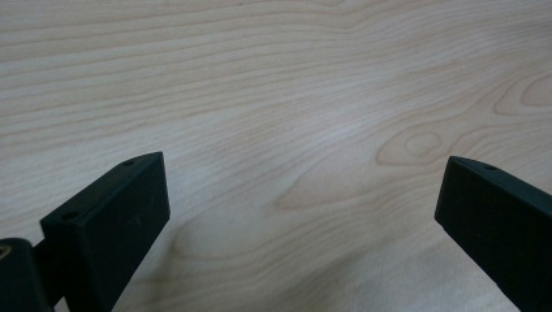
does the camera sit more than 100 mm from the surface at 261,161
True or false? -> True
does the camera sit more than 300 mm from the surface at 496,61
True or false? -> False
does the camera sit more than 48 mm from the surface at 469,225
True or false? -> True
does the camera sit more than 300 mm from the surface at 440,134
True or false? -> False
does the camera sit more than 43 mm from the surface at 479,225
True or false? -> True
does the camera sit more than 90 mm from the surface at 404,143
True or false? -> True
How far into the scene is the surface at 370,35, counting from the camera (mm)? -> 192 mm
